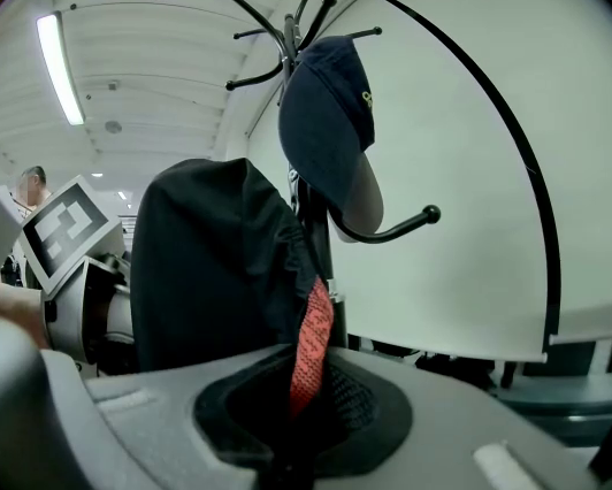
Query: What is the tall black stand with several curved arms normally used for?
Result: Hanging
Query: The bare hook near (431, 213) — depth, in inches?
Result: 6.3 in.
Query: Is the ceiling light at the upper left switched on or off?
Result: switched on
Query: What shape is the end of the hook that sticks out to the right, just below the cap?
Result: It ends in a small rounded knob.
